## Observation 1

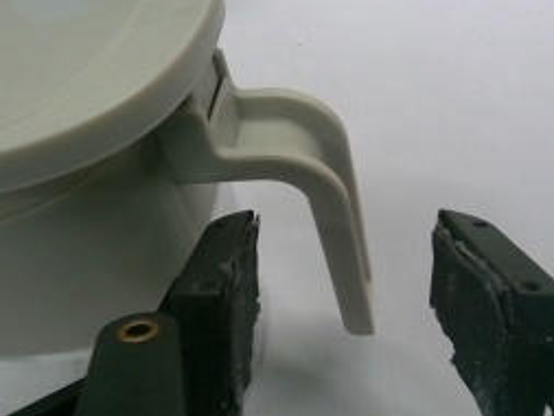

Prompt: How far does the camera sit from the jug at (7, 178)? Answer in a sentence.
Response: The photo places the jug at (7, 178) at a depth of 71 millimetres.

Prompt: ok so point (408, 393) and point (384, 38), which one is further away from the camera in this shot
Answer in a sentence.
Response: Between point (408, 393) and point (384, 38), the one lying at greater depth is point (384, 38).

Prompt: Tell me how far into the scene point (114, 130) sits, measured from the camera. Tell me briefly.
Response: The distance between the lens and point (114, 130) is 75 millimetres.

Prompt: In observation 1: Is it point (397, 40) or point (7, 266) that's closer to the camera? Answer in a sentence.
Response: In the comparison between point (397, 40) and point (7, 266), the closer to the camera is point (7, 266).

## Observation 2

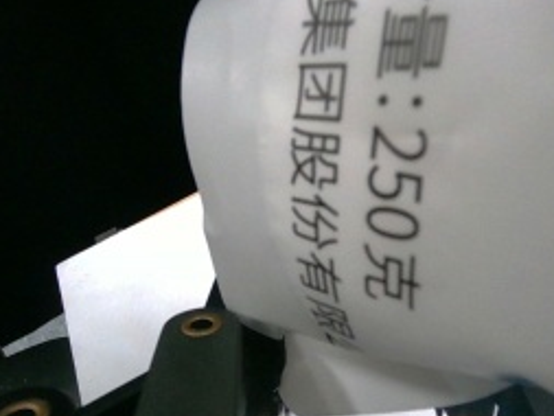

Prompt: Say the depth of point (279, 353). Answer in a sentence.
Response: Relative to the camera, point (279, 353) sits at a depth of 86 millimetres.

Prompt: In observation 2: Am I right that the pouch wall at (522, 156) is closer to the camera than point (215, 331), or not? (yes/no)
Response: Yes

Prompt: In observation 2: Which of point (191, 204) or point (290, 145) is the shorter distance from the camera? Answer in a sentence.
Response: Point (191, 204) and point (290, 145) differ in depth, and the closer of them is point (290, 145).

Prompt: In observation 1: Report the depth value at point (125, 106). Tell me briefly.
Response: The distance between the lens and point (125, 106) is 74 millimetres.

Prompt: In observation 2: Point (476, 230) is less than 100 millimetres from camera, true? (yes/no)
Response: Yes

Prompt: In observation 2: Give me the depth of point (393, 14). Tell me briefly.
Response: The distance between the lens and point (393, 14) is 54 millimetres.

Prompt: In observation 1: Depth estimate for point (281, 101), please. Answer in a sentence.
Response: The estimated depth of point (281, 101) from the camera is 95 millimetres.

